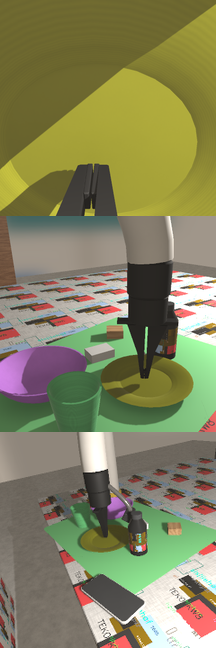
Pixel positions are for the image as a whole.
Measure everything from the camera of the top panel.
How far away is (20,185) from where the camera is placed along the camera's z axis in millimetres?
125

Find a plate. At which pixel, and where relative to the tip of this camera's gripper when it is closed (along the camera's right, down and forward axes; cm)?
(104, 101), offset (0.5, -3.4, -0.9)

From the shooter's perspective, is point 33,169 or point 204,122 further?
point 33,169

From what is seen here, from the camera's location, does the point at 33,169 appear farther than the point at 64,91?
Yes

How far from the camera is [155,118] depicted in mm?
101

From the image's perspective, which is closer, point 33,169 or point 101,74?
point 101,74

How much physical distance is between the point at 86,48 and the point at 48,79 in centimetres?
2.3

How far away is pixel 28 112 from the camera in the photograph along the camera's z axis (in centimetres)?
10.2

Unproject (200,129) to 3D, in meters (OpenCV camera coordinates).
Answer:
(0.044, 0.010, 0.102)

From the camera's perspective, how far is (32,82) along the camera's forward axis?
0.308 feet

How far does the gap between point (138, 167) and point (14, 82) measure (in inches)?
2.94

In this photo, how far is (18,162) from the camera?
0.118 meters

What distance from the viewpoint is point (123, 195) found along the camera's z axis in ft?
0.422

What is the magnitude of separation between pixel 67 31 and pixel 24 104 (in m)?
0.042

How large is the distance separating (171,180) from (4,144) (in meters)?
0.092

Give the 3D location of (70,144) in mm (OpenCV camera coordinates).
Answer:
(-19, 18, 111)

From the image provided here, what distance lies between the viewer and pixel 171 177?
0.120 meters

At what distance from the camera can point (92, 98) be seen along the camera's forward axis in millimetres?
97
